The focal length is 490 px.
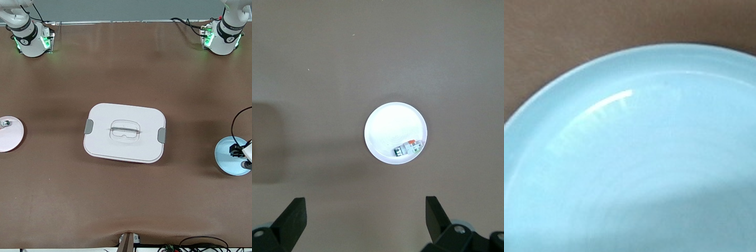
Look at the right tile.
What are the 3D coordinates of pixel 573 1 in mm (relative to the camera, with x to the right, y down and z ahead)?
(-24, -53, 217)

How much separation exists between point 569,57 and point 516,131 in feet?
0.128

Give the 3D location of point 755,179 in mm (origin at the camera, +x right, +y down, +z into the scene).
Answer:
(55, 23, 212)

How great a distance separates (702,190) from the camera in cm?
21.6

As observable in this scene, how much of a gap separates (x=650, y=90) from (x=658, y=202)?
1.97 inches

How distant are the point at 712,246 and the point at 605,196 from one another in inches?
2.09

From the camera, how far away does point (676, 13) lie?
213 mm

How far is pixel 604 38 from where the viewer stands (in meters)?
0.218

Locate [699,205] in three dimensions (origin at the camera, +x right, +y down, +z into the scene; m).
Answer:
(0.031, 0.036, 0.217)

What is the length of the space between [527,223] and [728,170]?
0.304 ft

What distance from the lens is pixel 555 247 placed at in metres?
0.228

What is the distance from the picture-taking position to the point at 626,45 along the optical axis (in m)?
0.217

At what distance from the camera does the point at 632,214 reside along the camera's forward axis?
222 millimetres

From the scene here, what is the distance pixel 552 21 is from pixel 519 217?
87 millimetres

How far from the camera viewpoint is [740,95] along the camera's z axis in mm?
204

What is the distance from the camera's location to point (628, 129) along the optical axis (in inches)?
8.46

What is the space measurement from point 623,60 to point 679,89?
2.6cm

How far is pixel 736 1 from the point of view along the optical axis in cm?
20.9
